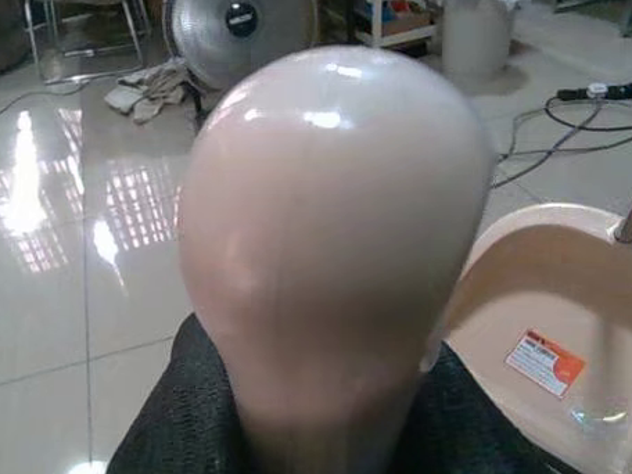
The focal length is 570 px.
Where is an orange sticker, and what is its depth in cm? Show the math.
Position in the image: (542, 363)
Opposite edges: (532, 381), (556, 345)
Size in pixels = √((556 − 532)² + (381 − 345)²) = 43 px
Actual size ≈ 4.1 cm
Distance from the camera = focal length × actual size ÷ size in pixels = 570 × 4.1 ÷ 43 = 54.3 cm
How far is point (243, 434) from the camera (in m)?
0.064
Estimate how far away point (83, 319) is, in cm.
109.6
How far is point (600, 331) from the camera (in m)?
0.514
